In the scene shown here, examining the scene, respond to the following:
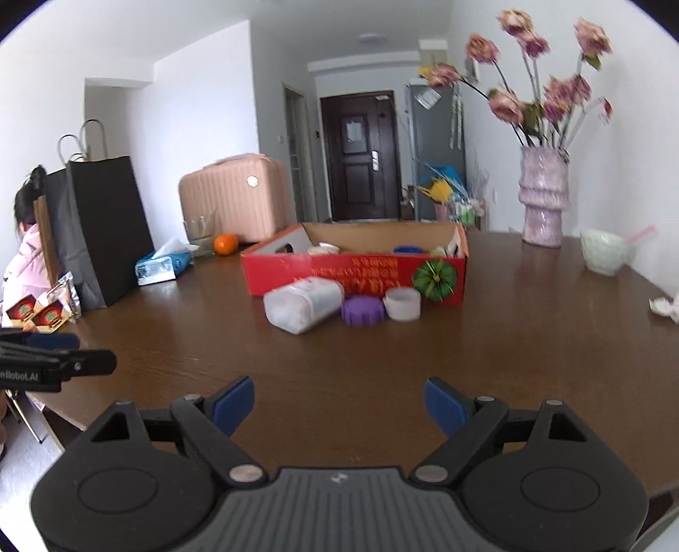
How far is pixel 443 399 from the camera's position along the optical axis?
0.11 meters

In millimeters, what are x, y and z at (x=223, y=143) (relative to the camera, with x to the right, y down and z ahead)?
(-1185, -1651, 2731)

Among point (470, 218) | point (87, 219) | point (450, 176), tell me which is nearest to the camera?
point (87, 219)

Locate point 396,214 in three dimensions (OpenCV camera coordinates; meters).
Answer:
(0.896, -1.491, 4.902)

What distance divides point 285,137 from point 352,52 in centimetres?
181.9

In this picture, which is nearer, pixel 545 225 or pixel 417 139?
pixel 545 225

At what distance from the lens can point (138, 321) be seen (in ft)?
1.49

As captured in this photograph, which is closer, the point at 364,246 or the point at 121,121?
the point at 364,246

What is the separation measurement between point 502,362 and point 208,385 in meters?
0.29

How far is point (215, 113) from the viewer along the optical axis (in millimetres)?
2602

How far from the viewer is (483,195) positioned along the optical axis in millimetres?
2122

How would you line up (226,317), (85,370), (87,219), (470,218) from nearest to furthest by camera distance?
(85,370) → (226,317) → (87,219) → (470,218)

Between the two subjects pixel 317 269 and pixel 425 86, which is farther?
pixel 425 86

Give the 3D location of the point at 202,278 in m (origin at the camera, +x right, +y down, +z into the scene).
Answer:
(-0.291, -0.059, 0.618)

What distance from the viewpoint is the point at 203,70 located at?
240.1cm

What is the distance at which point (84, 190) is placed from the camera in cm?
45.7

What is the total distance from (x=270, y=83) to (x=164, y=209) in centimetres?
189.7

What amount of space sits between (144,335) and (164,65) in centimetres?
390.3

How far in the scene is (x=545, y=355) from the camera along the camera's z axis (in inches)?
10.95

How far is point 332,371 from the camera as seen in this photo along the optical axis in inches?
11.81

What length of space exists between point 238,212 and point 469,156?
8.434ft

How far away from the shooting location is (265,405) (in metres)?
0.26

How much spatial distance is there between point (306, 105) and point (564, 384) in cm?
472.6
